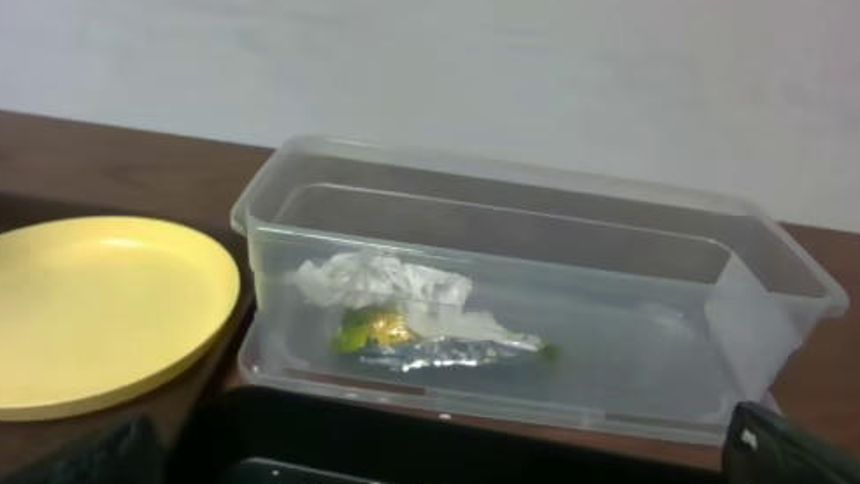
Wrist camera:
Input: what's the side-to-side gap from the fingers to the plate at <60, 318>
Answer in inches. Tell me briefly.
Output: From here, 9.0 inches left.
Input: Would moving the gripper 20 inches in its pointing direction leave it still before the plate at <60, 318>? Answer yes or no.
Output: no
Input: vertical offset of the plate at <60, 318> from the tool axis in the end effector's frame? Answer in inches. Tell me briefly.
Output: The gripper should go 4.4 inches down.
